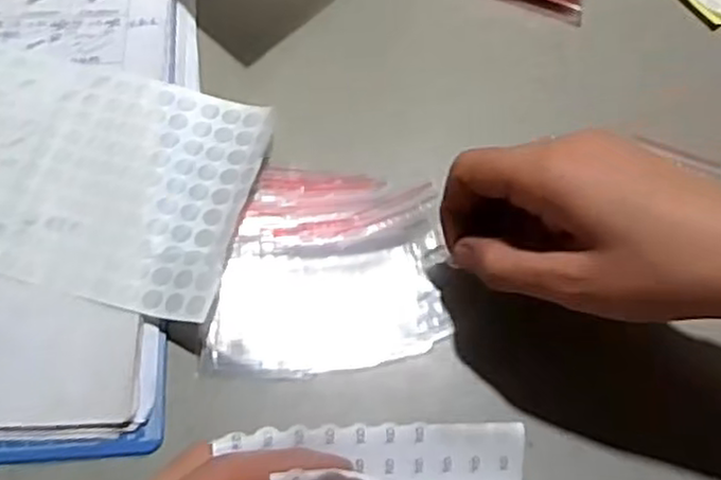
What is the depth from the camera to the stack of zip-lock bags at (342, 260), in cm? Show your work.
Opposite edges: (208, 324), (452, 324)
Actual size across the view: about 11.7 cm
Size in the image = 452 - 208 = 244 px
Focal length: about 750 px
Depth = focal length * actual size / size in the image = 750 * 11.7 / 244 = 36.0 cm
